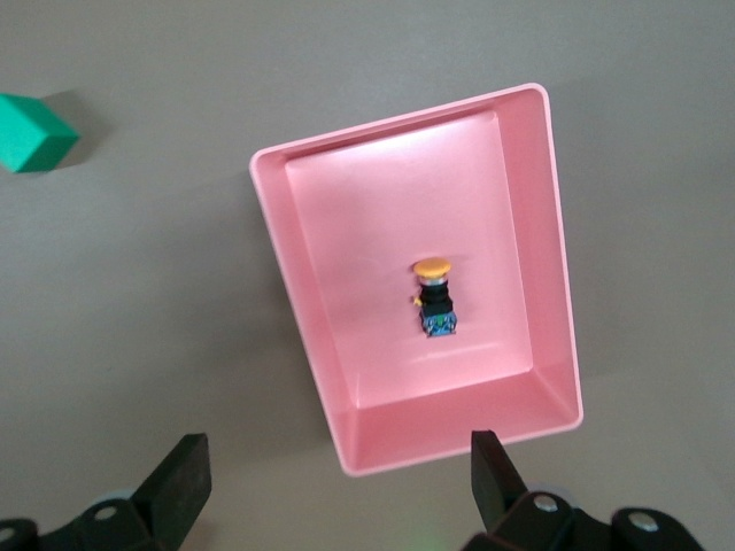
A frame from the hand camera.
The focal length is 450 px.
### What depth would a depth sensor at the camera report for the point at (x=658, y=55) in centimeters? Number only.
42.9

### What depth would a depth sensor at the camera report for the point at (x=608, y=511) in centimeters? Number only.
59.2

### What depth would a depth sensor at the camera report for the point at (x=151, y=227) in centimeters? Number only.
46.4

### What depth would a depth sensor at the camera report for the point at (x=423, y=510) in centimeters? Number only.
58.2

